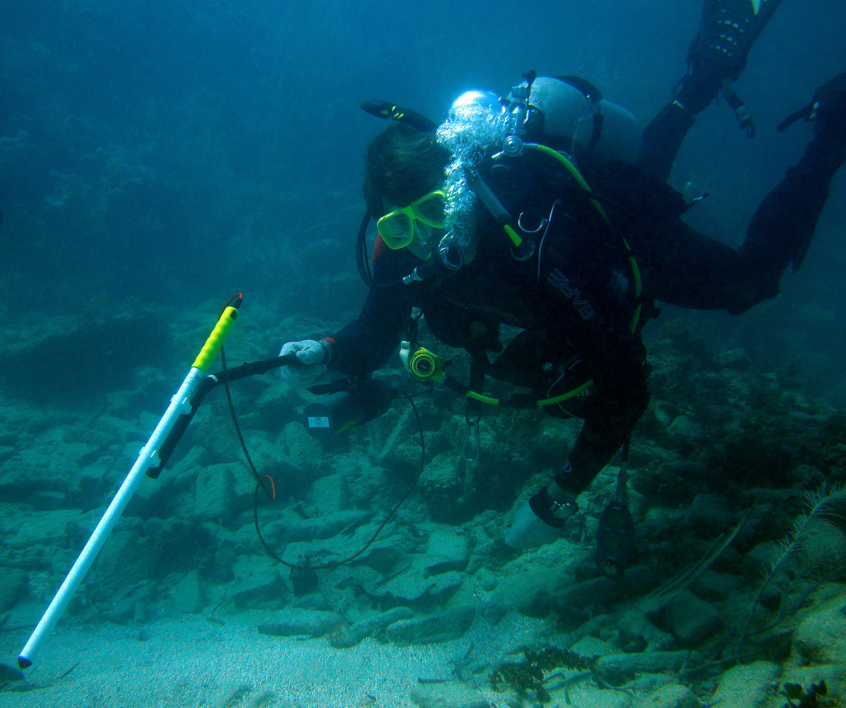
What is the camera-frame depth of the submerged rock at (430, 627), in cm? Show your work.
Opposite edges: (385, 635), (475, 615)
True size across the view: about 19.6 cm
Size in pixels = sqrt((475 - 385)^2 + (635 - 615)^2) = 92 px
Focal length: about 640 px
Distance from the camera = focal length * true size / size in pixels = 640 * 19.6 / 92 = 136.3 cm
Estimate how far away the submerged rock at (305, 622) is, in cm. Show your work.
Opposite edges: (260, 622), (340, 623)
True size across the view: about 18.8 cm
Size in pixels = sqrt((340 - 260)^2 + (623 - 622)^2) = 80 px
Distance from the camera = focal length * true size / size in pixels = 640 * 18.8 / 80 = 150.4 cm
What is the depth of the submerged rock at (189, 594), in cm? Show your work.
Opposite edges: (193, 570), (193, 613)
True size across the view: about 12.6 cm
Size in pixels = 613 - 570 = 43 px
Distance from the camera = focal length * true size / size in pixels = 640 * 12.6 / 43 = 187.5 cm
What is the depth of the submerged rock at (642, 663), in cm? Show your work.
Opposite edges: (597, 671), (702, 659)
True size across the view: about 17.6 cm
Size in pixels = sqrt((702 - 597)^2 + (671 - 659)^2) = 106 px
Distance from the camera = focal length * true size / size in pixels = 640 * 17.6 / 106 = 106.3 cm
